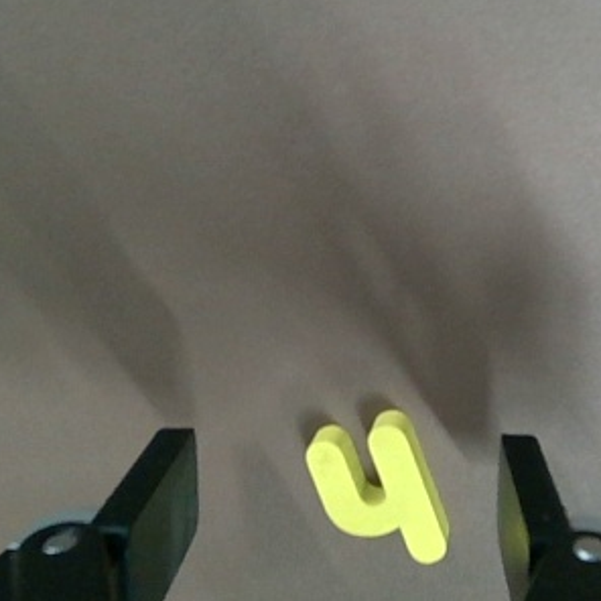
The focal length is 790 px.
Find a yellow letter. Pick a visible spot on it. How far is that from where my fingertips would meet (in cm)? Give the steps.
Where the fingertips would meet: at (346, 492), depth ~ 16.4 cm
Yellow letter: at (364, 510), depth ~ 17.0 cm
Forward = object depth - fingertip depth = 17.0 - 16.4 = 0.6 cm
Right of the fingertips ~ 0.3 cm
Down from the fingertips ~ 0.6 cm
Straight-line distance = sqrt(forward**2 + right**2 + down**2) = sqrt(0.6**2 + 0.3**2 + 0.6**2) = 0.9 cm
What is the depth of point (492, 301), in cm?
16.4
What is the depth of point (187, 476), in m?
0.151
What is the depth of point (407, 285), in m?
0.166
